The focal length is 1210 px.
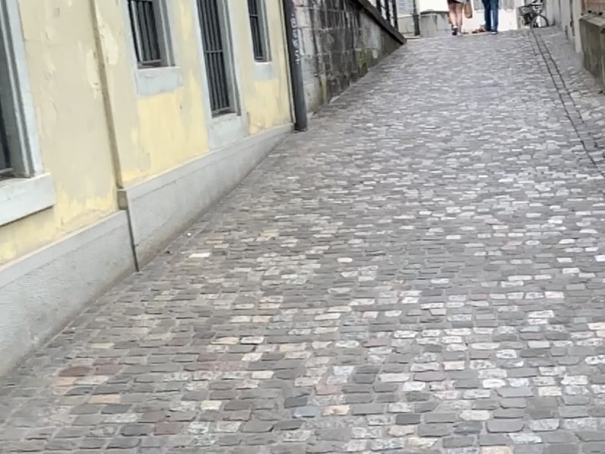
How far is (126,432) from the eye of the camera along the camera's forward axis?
4.00 m

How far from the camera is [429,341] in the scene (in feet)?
15.4

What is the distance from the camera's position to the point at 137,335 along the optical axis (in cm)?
510

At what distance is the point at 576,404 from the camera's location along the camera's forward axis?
12.8 ft

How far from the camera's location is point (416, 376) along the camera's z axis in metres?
4.31

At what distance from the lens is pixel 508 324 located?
484 centimetres

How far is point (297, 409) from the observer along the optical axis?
4074 mm
